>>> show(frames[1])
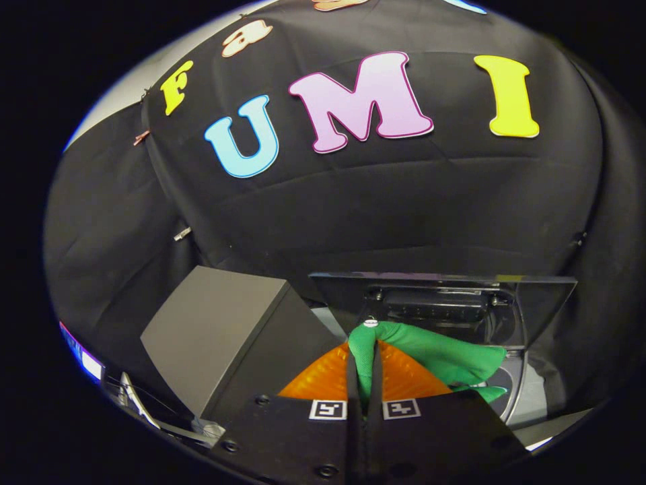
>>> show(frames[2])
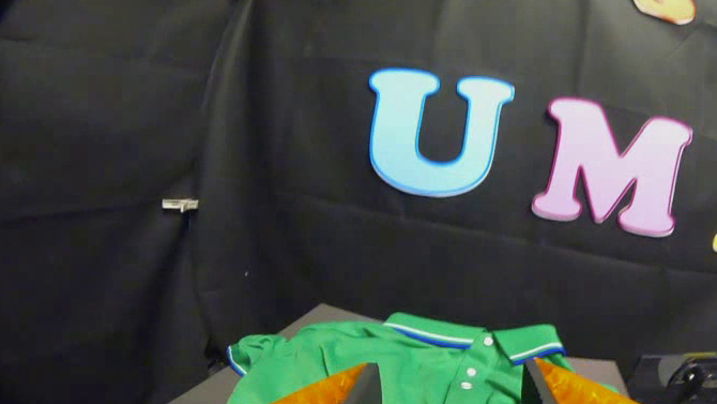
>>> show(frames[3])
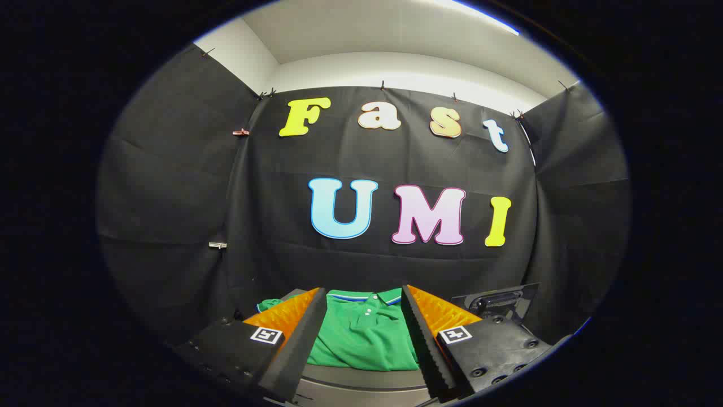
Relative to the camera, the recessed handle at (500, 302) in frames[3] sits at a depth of thirteen inches.
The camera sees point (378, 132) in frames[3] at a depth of thirty-five inches.
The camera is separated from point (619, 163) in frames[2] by twenty-four inches.
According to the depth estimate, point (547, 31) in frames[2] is twenty-five inches from the camera.
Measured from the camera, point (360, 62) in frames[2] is thirty-two inches away.
